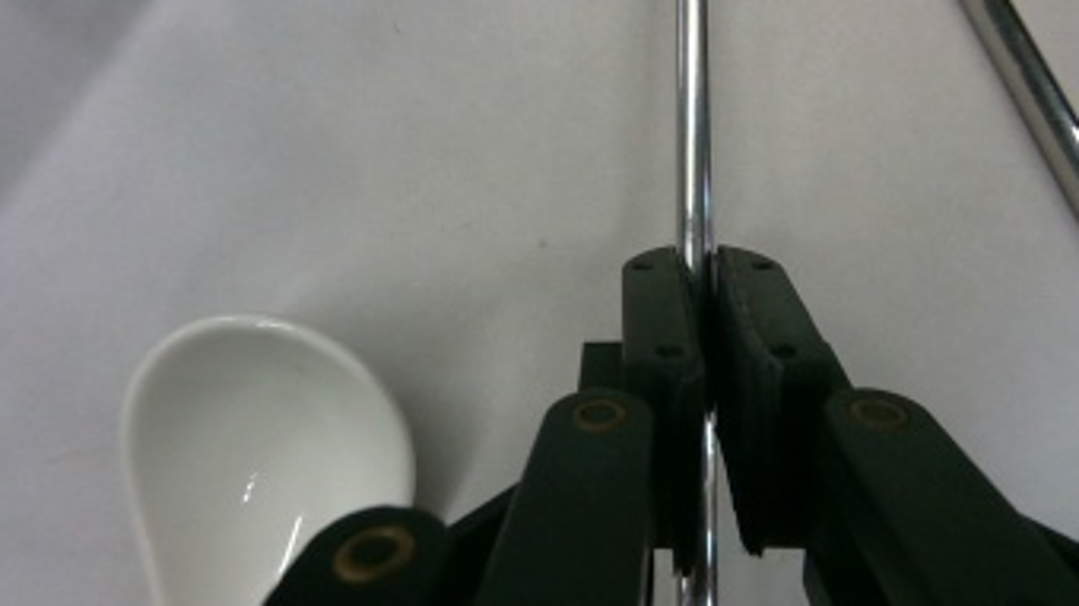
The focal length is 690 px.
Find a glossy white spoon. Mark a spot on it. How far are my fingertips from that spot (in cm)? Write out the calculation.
Where the fingertips would meet: at (699, 303), depth ≈ 11.4 cm
Glossy white spoon: at (261, 455), depth ≈ 11.6 cm
Forward = object depth − fingertip depth = 11.6 − 11.4 = 0.2 cm
Right of the fingertips ≈ -7.4 cm
Down from the fingertips ≈ 2.6 cm
Distance = √(forward² + right² + down²) = √(0.2² + (-7.4)² + 2.6²) = 7.8 cm
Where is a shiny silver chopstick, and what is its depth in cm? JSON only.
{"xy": [693, 68], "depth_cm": 12.0}
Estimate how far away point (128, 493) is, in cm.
11.5
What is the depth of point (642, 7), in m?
0.119
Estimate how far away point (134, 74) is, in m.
0.114
